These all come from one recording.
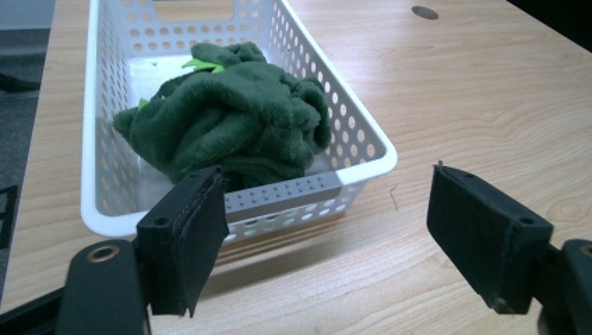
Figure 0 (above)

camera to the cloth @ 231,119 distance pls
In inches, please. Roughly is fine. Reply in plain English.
That's 7 inches.
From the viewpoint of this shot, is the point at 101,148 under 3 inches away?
nope
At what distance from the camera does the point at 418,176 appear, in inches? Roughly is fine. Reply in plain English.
Approximately 11 inches.
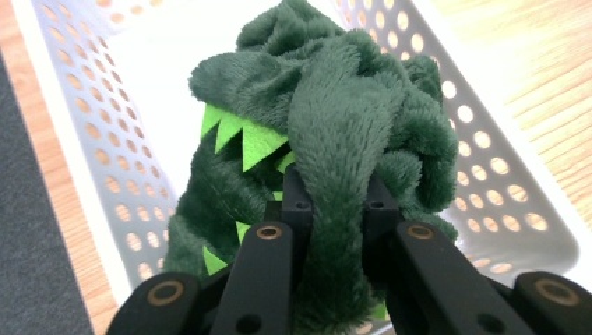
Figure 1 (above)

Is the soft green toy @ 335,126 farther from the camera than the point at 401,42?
nope
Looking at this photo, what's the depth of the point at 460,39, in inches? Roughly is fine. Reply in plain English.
Depth: 9 inches.
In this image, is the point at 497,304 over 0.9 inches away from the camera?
yep
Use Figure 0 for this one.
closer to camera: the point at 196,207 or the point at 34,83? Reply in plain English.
The point at 196,207, it seems.
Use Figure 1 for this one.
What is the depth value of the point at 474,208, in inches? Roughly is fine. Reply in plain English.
Roughly 7 inches from the viewpoint.
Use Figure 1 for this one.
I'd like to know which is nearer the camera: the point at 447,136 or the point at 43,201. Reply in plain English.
The point at 447,136, by the look of it.
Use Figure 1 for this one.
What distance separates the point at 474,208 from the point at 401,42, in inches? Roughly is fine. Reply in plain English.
Somewhere around 4 inches.
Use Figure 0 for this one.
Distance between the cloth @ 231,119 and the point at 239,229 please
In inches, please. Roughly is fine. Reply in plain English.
I get 3 inches.
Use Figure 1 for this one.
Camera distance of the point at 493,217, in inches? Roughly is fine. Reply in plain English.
That's 6 inches.
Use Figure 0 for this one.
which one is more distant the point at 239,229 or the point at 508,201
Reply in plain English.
The farther one is the point at 239,229.
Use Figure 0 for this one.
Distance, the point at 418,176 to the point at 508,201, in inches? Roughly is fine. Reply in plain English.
Best guess: 9 inches.
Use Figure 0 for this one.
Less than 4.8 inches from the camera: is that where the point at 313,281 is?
nope
